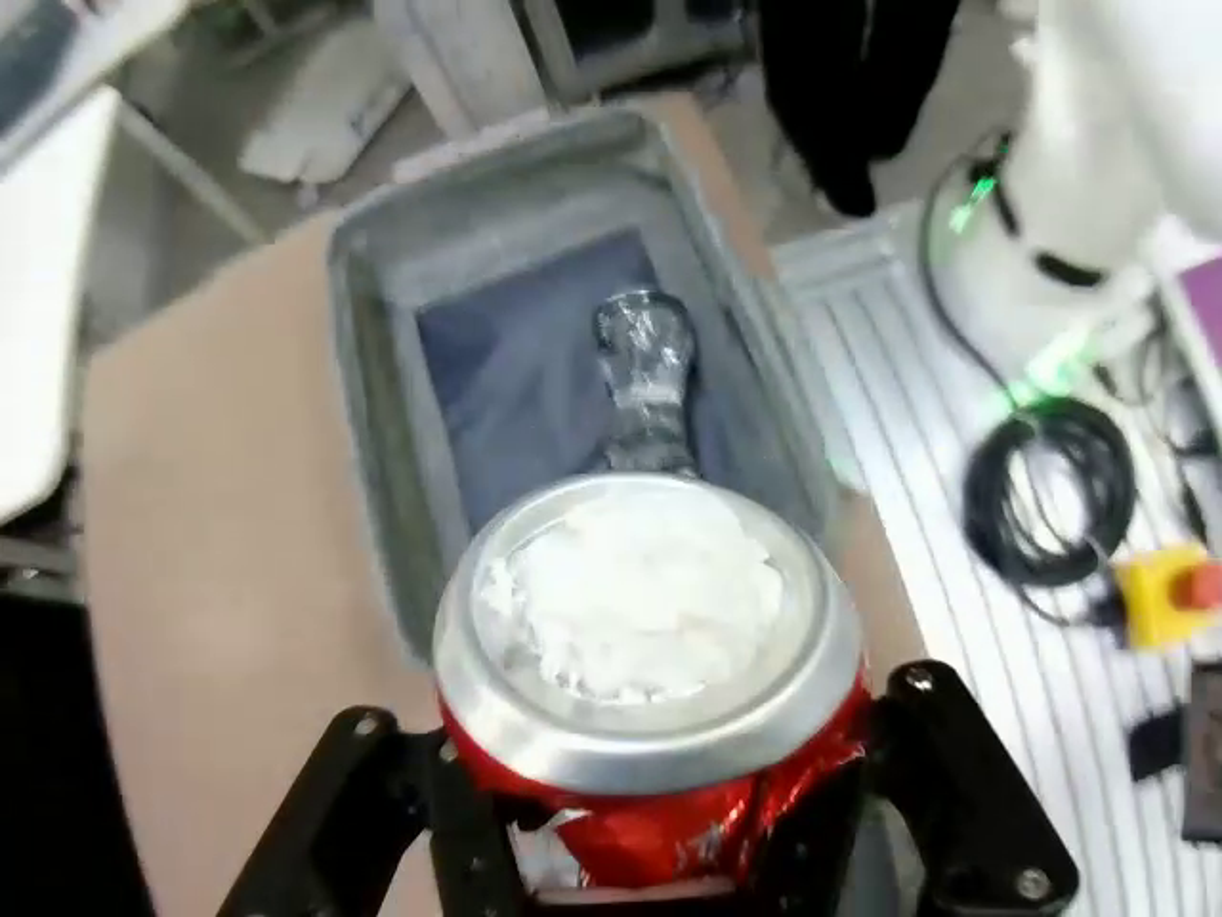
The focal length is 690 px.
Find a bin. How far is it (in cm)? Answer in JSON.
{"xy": [371, 411], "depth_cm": 38.5}
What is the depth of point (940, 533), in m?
0.505
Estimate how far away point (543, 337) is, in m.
0.435
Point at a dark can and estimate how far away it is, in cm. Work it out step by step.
Pixel: (648, 375)
Edge pixels: (605, 384), (687, 382)
Size in pixels = √((687 − 605)² + (384 − 382)²) = 82 px
Real size ≈ 4.6 cm
Depth = focal length × real size / size in pixels = 690 × 4.6 / 82 = 38.7 cm
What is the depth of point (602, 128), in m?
0.395
